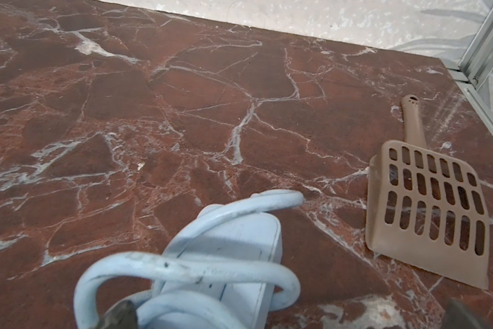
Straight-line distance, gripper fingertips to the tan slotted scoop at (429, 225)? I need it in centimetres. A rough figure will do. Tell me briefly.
It's 16 centimetres.

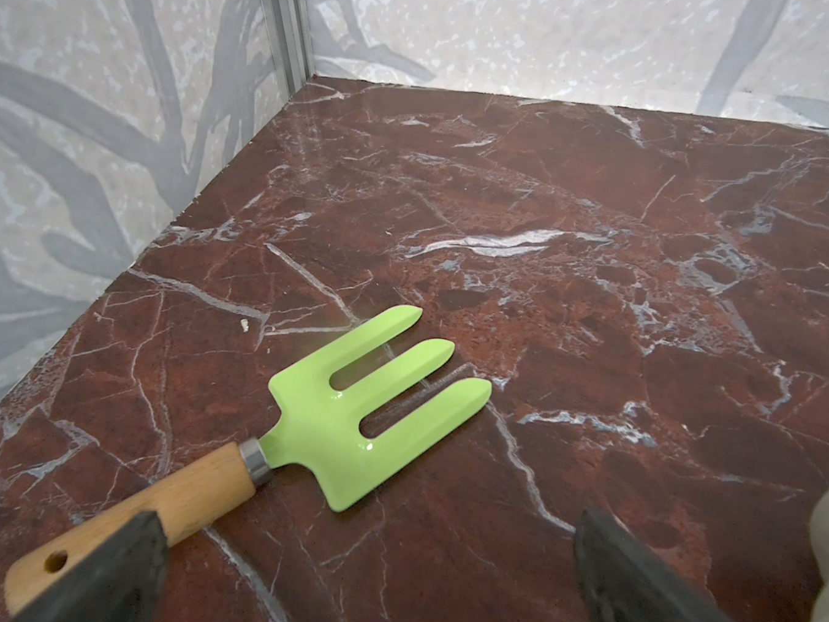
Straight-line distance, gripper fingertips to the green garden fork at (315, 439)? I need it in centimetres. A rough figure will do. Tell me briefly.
It's 9 centimetres.

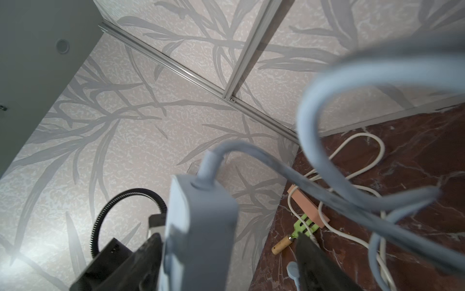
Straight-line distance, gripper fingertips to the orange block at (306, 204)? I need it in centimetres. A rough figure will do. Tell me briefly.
It's 45 centimetres.

